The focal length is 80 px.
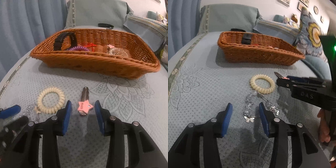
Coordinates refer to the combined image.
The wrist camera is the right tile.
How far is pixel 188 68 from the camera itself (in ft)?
0.562

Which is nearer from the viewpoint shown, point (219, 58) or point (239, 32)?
point (219, 58)

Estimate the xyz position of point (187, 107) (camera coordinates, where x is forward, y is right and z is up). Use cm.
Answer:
(10.0, -11.2, -4.2)

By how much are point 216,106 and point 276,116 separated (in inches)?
4.05

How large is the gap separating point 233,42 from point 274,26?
0.609m

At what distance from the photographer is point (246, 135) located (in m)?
0.096

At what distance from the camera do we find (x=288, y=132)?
63mm

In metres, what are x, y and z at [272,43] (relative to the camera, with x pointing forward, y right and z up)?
(0.345, 0.102, 0.197)

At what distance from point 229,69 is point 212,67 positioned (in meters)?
0.045

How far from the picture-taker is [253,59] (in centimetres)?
21.5

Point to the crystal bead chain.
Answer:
[248, 105]

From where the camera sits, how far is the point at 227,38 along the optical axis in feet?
0.890

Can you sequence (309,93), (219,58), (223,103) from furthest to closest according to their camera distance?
(219,58)
(223,103)
(309,93)

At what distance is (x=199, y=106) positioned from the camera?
0.108m

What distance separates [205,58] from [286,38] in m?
0.592

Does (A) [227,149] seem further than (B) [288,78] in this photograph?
No

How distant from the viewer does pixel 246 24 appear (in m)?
0.870

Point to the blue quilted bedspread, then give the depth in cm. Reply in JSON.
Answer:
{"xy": [197, 90], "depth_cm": 13.0}

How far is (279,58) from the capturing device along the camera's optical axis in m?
0.226
